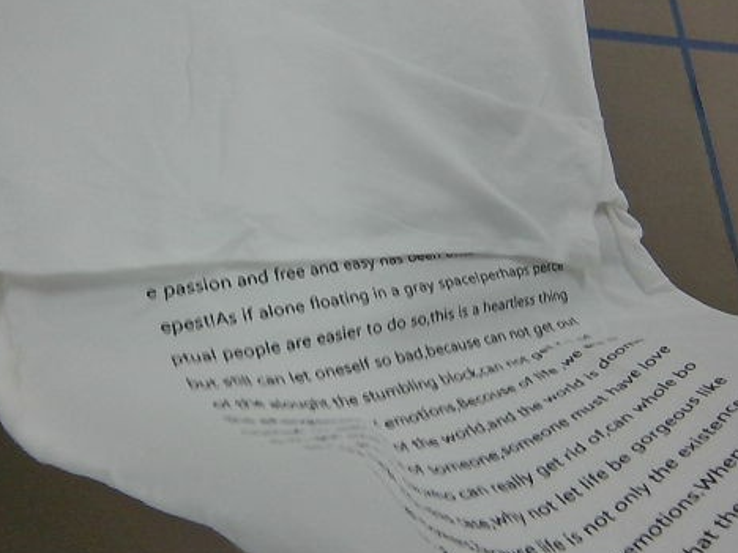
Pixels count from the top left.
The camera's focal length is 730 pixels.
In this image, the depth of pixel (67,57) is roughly 0.443 m.
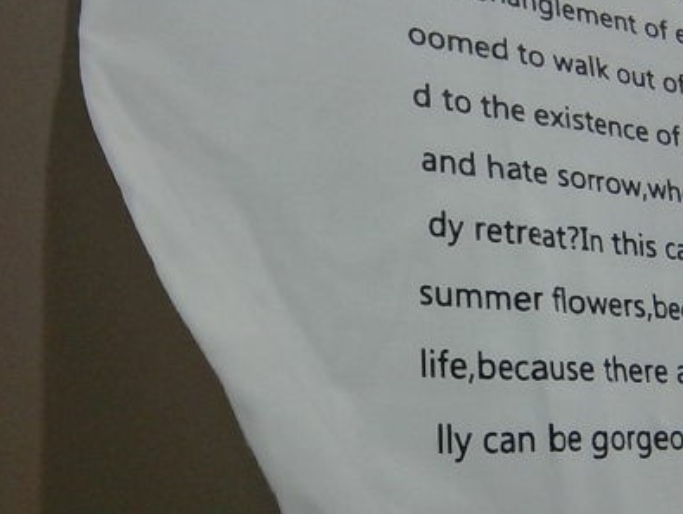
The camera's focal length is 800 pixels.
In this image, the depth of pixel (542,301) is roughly 0.267 m.
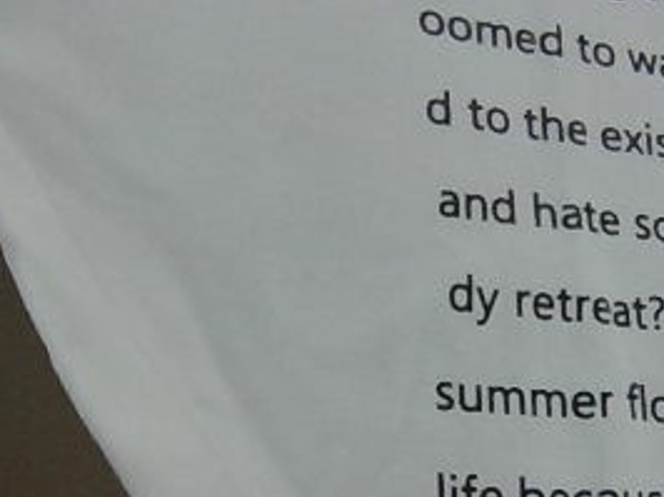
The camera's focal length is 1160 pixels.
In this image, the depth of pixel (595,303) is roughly 0.273 m.
